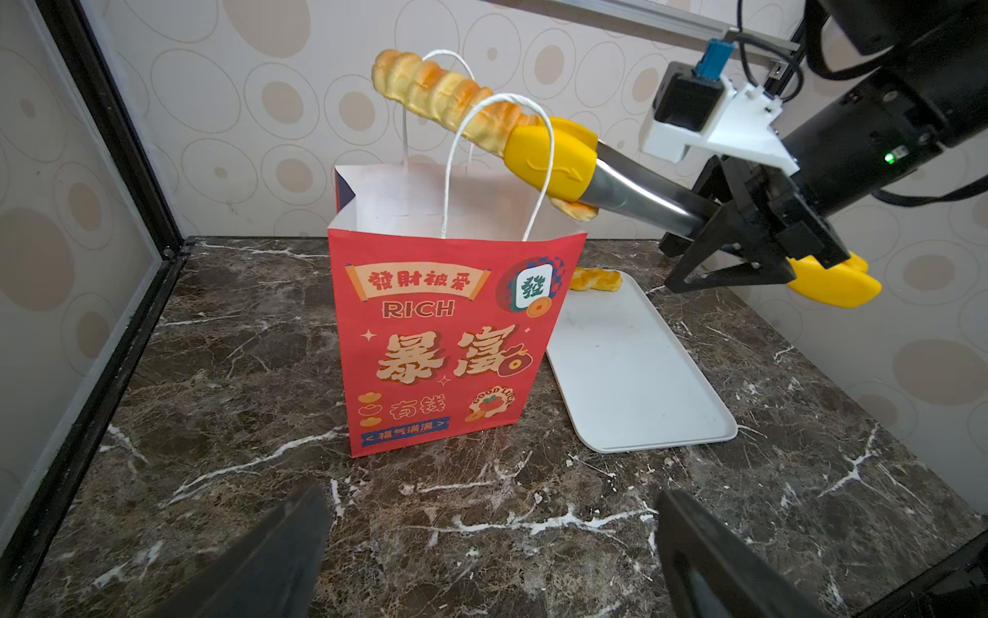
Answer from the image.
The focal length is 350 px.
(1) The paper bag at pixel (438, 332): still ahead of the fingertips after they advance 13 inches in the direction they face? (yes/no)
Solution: No.
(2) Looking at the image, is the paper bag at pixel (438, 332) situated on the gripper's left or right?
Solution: left
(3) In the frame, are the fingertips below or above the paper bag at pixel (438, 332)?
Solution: Below.
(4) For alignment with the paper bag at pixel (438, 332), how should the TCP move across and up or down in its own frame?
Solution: Left 1.9 inches and down 2.9 inches.
